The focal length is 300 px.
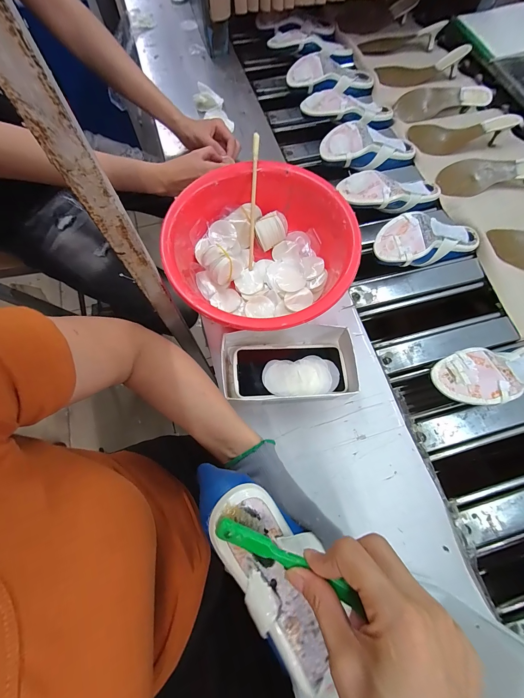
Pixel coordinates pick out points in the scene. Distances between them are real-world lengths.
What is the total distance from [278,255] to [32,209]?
488 mm

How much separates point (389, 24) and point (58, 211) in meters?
1.087

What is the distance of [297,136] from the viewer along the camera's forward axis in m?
0.775

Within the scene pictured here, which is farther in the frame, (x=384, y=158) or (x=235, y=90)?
(x=235, y=90)

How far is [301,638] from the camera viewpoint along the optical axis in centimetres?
22.1

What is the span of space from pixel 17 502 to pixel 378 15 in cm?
136.7

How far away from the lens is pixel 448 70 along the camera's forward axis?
2.594 feet

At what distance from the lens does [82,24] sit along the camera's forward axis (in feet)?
1.613

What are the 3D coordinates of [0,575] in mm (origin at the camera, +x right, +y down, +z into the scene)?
(-137, 119, 157)

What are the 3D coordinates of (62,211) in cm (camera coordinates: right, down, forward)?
(-39.8, -27.4, 59.6)

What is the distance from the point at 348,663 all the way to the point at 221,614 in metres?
0.445

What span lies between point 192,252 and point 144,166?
6.54 inches

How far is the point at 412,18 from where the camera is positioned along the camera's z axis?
0.949 meters

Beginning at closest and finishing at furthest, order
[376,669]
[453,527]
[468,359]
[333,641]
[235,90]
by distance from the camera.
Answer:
[376,669]
[333,641]
[453,527]
[468,359]
[235,90]

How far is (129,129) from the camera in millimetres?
1018

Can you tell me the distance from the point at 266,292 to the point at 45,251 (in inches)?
17.94

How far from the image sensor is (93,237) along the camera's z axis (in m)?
0.607

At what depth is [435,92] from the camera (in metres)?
0.761

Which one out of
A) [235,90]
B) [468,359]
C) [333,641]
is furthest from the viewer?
[235,90]

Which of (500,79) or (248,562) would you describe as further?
(500,79)

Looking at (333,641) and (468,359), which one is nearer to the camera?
(333,641)

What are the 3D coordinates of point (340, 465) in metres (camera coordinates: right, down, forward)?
(0.111, 0.166, 0.425)

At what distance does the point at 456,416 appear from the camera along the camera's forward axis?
481 millimetres
